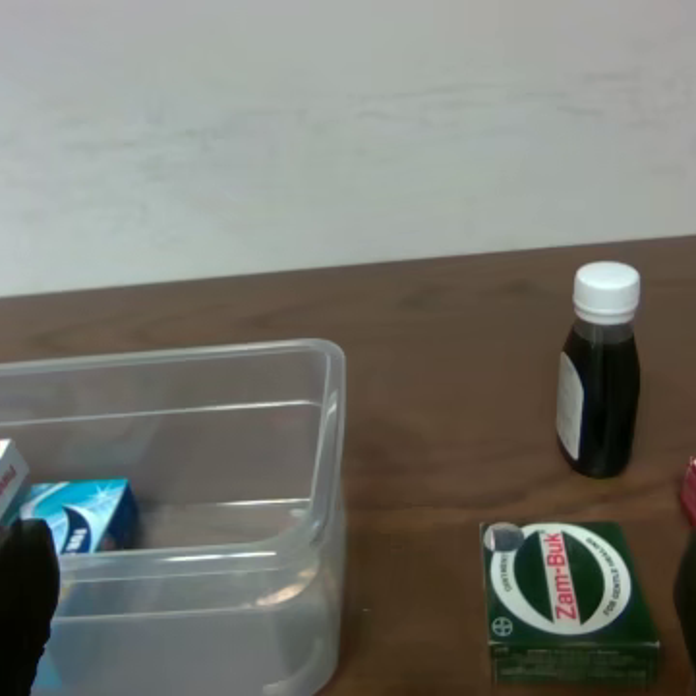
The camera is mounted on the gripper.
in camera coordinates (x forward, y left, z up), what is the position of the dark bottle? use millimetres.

(312, -115, -25)

